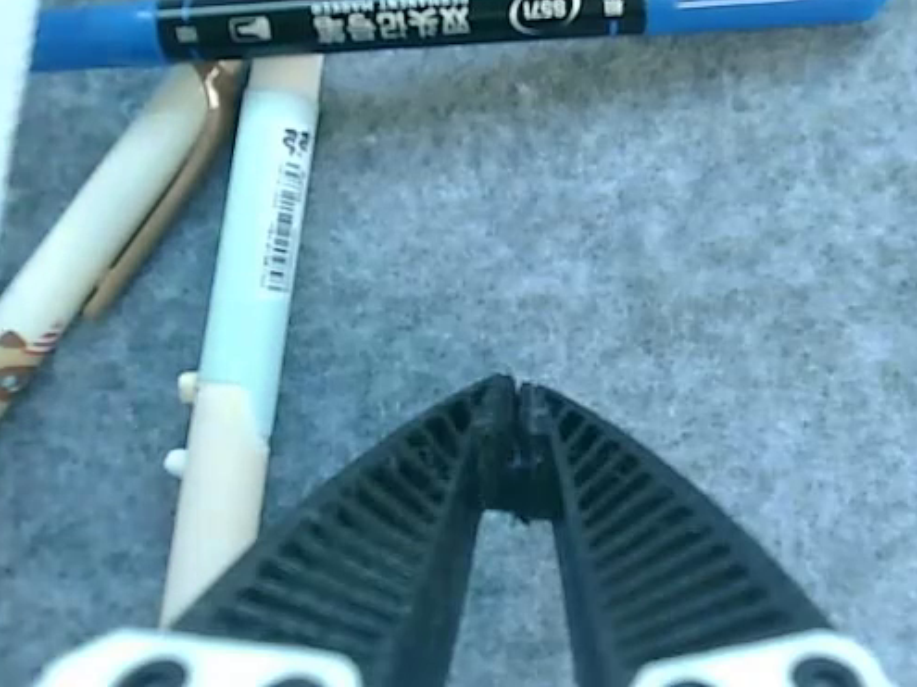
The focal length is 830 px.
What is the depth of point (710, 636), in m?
0.078
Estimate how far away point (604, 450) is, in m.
0.108
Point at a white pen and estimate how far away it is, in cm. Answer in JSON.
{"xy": [232, 389], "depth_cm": 13.3}
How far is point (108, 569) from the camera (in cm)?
13.9
